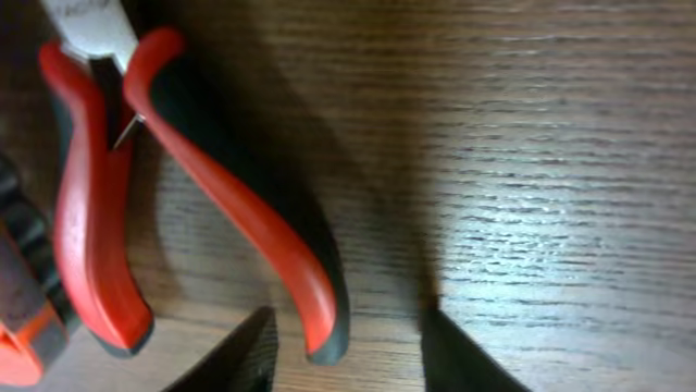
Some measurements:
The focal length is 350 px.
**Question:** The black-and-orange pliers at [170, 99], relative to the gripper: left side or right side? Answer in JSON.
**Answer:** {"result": "left"}

